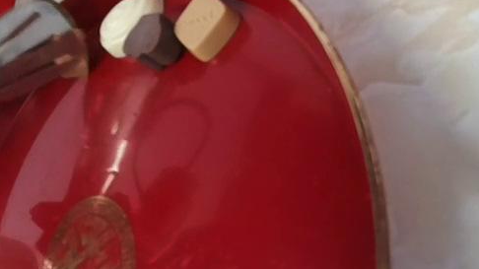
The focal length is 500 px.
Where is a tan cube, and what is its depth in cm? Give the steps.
Position in the image: (207, 26)
Opposite edges: (187, 48), (224, 3)
Span in the image = √((224 − 187)² + (48 − 3)²) = 58 px
Actual span ≈ 2.5 cm
Depth = focal length × actual span ÷ span in the image = 500 × 2.5 ÷ 58 = 21.6 cm
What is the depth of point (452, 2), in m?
0.156
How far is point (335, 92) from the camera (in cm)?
16.4
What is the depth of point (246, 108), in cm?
19.1
